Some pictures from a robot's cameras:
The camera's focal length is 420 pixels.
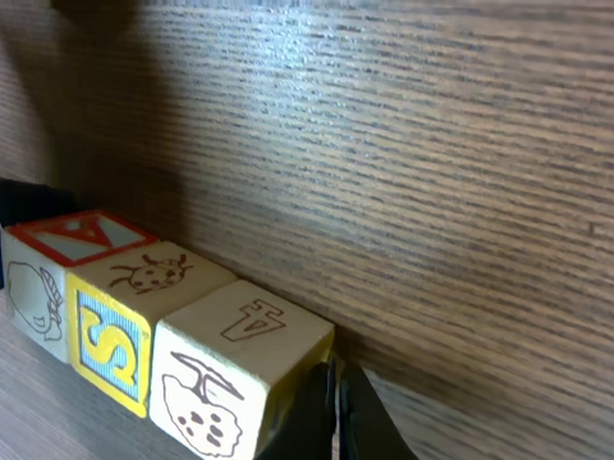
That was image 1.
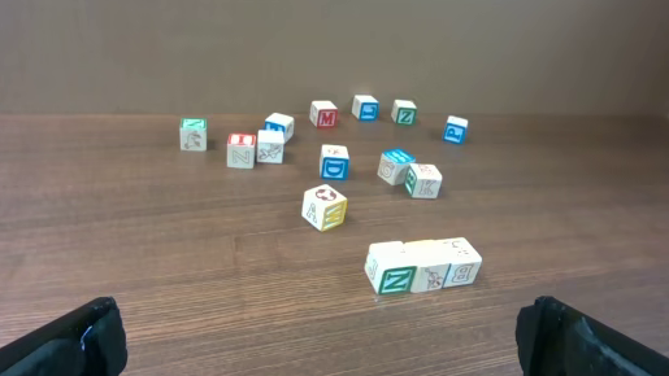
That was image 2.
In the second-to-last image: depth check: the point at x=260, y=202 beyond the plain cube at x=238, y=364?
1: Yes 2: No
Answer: 1
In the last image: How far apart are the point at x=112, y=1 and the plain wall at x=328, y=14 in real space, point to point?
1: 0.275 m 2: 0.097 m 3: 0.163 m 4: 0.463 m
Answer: 1
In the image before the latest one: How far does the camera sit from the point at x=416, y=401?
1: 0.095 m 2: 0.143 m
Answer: 1
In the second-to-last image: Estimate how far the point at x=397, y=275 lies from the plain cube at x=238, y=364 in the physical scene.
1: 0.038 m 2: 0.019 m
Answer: 1
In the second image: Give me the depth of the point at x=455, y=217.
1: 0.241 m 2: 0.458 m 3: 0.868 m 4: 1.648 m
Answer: 2
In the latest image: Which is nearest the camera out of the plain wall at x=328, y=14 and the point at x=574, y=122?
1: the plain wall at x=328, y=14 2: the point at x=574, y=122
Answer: 1
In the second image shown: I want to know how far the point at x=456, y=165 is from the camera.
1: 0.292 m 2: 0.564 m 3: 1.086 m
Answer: 2
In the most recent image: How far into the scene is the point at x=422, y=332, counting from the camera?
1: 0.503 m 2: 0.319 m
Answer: 2
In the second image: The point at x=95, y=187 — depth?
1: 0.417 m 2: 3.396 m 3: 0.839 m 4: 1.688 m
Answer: 1
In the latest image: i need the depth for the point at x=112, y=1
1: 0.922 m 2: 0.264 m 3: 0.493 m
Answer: 3
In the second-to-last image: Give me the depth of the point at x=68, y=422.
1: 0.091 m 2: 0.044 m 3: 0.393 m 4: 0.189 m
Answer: 4
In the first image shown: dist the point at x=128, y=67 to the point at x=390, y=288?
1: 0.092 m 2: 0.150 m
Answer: 1
